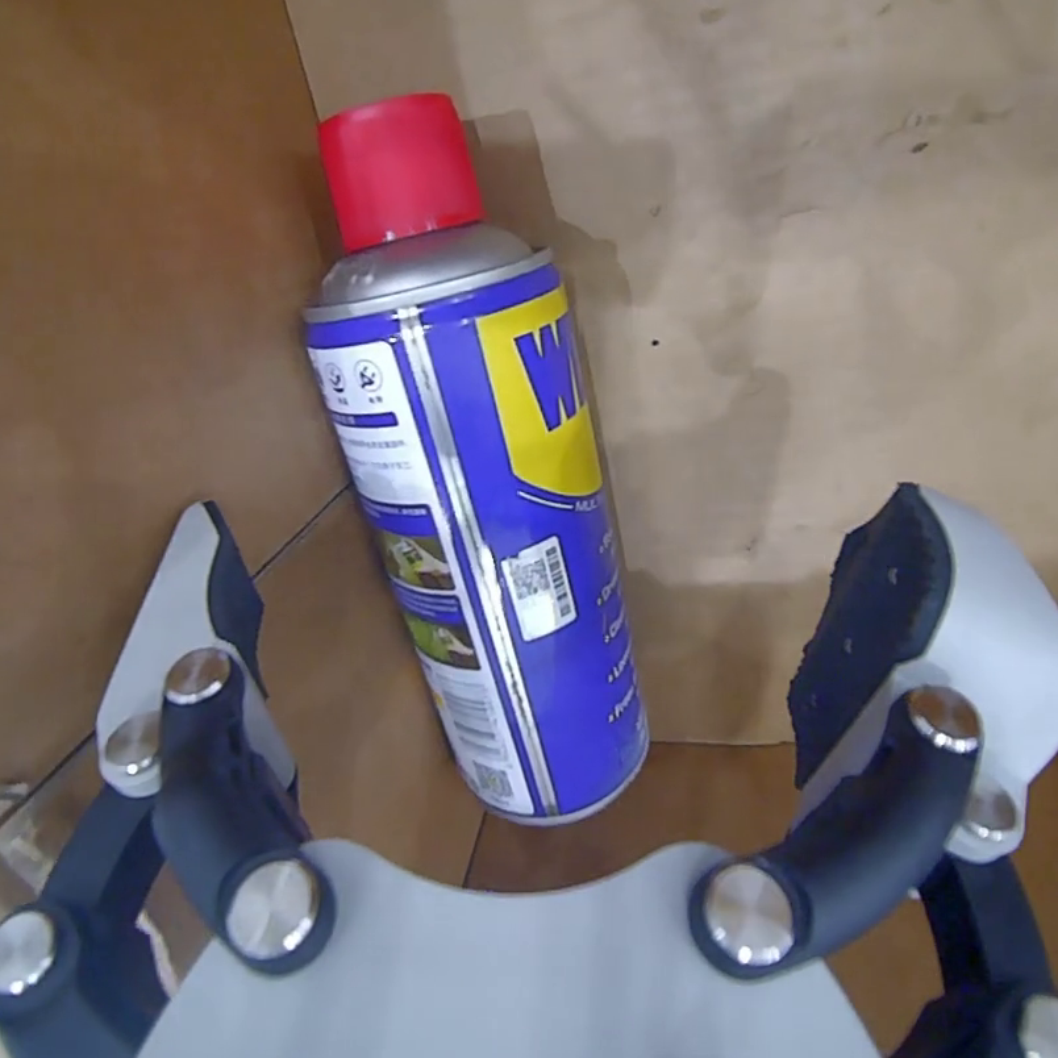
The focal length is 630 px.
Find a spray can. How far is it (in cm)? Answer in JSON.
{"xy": [440, 330], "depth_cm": 12.8}
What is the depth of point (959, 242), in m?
0.150
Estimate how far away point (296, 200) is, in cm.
15.9
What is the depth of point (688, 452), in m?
0.191
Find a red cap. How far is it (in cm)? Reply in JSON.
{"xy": [399, 167], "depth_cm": 13.0}
